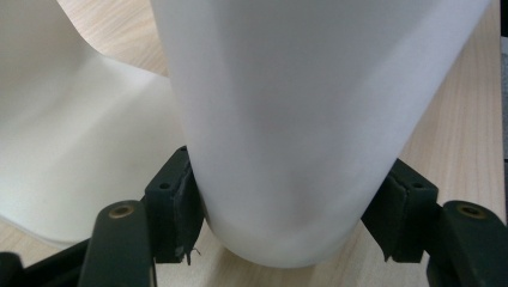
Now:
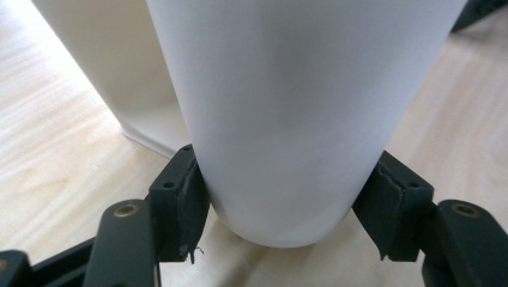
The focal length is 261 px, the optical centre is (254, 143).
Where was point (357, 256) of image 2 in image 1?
[215, 273]
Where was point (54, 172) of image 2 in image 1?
out of view
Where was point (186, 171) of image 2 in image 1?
on the gripper
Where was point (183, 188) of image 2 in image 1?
on the gripper
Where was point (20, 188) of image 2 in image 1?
out of view
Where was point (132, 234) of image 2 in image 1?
on the gripper
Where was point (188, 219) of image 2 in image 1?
on the gripper
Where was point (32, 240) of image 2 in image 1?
out of view
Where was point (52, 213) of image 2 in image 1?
out of view
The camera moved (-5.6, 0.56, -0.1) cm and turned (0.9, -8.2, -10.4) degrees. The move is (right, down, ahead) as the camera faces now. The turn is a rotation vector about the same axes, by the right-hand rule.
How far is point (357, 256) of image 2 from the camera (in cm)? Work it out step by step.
In image 1: (215, 273)
Lens distortion: small
Corrected for the turn = (215, 273) rotated by (-0.9, 8.2, 10.4) degrees = (229, 270)
Parallax in x = 229 - 357 = -128 px
Pixels from centre = 229 - 254 = -25 px
Depth = (focal length * move right - pixels from centre * move ahead) / parallax = (261 * (-5.6) - (-25) * (-0.1)) / (-128) = (-1461.6 - 2.5) / (-128) = -1464.1 / (-128) = 11.4 cm
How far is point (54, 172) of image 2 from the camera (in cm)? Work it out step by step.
In image 1: out of view, so can't triangulate
Depth by eye ~ 14.2 cm
